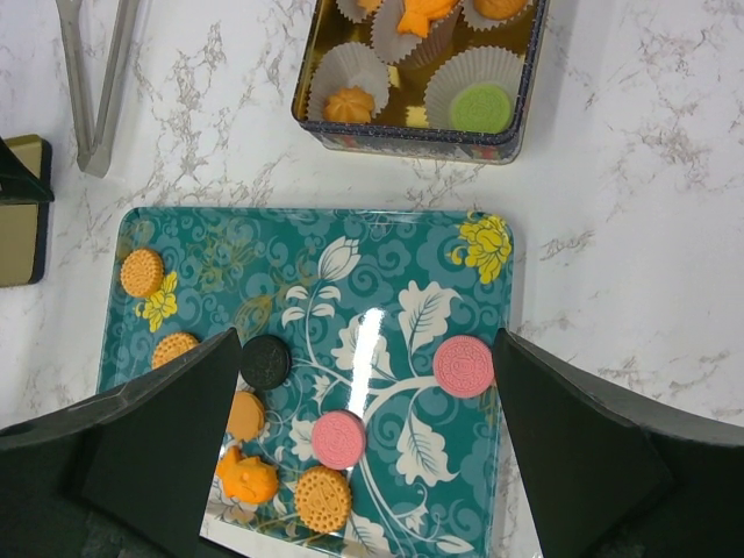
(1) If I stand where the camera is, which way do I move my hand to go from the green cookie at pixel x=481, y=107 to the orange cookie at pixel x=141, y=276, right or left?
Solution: left
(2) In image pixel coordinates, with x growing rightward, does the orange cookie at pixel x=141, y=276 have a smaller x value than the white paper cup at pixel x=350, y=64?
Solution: yes
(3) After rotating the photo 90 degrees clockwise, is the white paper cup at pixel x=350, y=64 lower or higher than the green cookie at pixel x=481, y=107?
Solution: higher
